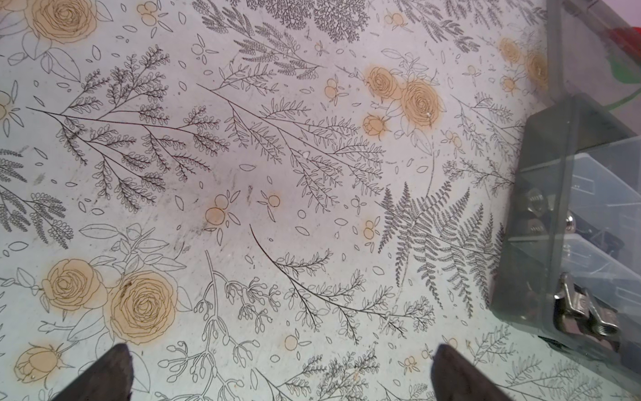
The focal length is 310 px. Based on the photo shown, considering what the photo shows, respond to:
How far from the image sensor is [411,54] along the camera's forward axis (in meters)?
0.292

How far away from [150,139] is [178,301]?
0.099 meters

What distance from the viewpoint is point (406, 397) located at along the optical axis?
24.0 centimetres

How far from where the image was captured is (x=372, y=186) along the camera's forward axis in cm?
25.4

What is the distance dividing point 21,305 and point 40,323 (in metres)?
0.014

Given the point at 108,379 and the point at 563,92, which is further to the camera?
the point at 563,92

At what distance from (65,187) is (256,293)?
0.133 metres

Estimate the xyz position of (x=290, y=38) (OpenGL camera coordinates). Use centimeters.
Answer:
(-2.6, 12.3, -24.3)

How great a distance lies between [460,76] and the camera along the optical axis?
0.313 meters

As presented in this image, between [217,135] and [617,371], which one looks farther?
[617,371]

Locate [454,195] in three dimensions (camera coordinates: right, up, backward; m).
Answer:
(0.115, 0.005, -0.287)

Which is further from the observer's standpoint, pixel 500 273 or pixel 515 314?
pixel 500 273

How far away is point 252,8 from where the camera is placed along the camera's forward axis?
0.233 m

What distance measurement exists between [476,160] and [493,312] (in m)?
0.124

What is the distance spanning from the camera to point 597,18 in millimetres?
419

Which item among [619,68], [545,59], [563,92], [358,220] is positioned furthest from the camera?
[619,68]

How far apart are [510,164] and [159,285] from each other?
0.324 m

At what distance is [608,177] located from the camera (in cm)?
27.9

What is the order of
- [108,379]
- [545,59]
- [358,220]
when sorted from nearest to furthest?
[108,379] < [358,220] < [545,59]

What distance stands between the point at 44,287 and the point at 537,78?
46.9 centimetres

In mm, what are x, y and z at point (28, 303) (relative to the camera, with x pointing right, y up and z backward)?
(-162, -53, -154)

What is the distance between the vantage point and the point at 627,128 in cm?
31.4

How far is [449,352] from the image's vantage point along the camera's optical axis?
100 mm
